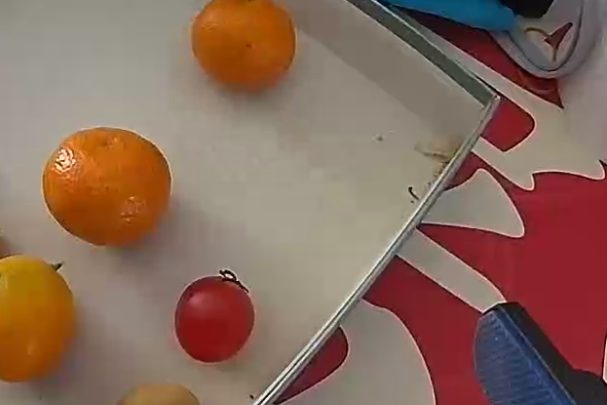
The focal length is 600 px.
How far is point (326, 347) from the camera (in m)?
0.177
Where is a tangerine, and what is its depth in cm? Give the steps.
Pixel: (104, 179)
Edge pixels: (49, 156), (162, 212)
Span in pixels = sqrt((162 - 49)**2 + (212 - 156)**2) = 126 px
True span ~ 3.7 cm
Distance from the camera = focal length * true span / span in pixels = 600 * 3.7 / 126 = 17.6 cm
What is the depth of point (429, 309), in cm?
18.2
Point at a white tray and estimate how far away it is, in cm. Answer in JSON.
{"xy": [39, 20], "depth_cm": 23.4}
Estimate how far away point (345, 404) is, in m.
0.168
